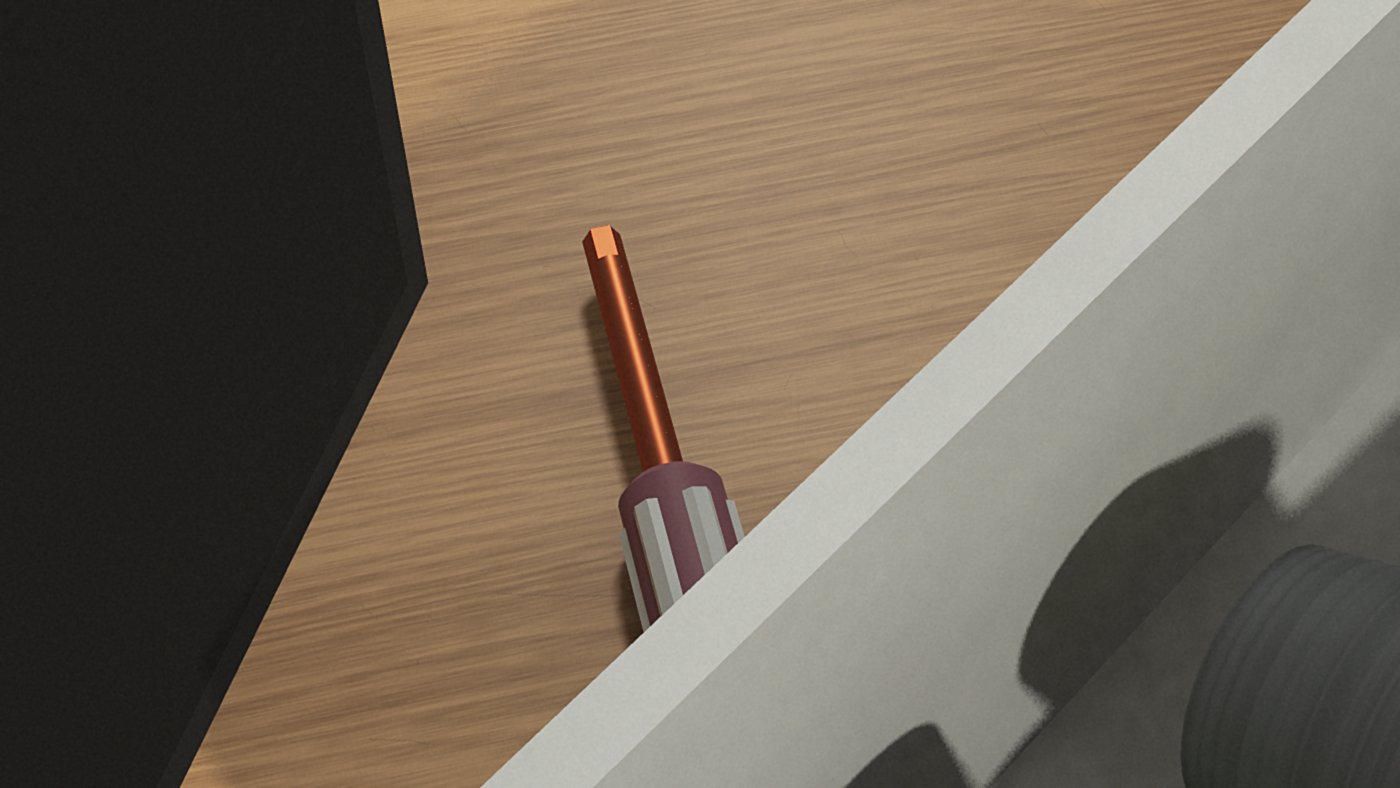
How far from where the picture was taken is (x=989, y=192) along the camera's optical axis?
61.0 centimetres

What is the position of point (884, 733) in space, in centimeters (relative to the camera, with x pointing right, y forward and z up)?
(3.3, 42.5, -6.0)

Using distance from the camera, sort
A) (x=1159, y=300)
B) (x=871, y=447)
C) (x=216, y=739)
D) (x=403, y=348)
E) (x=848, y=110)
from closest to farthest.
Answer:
(x=871, y=447)
(x=1159, y=300)
(x=216, y=739)
(x=403, y=348)
(x=848, y=110)

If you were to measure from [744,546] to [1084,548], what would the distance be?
127 millimetres

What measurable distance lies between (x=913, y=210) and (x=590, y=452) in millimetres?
109

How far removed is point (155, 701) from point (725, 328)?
0.224 meters

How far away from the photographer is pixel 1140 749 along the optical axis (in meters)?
0.515

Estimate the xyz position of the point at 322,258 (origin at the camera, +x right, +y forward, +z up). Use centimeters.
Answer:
(-6.6, 42.0, 2.4)

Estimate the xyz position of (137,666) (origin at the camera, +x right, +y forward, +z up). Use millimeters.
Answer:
(-91, 385, -44)

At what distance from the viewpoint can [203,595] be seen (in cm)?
40.5

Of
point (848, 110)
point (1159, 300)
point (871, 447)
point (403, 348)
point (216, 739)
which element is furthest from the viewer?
point (848, 110)

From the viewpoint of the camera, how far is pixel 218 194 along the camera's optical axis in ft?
1.213

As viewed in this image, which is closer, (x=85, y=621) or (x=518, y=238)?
(x=85, y=621)

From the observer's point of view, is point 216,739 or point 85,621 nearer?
point 85,621

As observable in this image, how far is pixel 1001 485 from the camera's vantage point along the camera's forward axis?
39.4 centimetres

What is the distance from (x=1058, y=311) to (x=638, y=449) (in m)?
0.189

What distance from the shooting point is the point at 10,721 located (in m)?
0.345

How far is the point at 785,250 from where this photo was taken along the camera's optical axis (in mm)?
600

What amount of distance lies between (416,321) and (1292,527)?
0.707 feet

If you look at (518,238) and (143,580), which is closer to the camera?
(143,580)

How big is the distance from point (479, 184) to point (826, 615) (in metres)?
0.277

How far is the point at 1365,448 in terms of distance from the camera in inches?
22.02

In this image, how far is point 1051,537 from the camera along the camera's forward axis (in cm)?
43.6
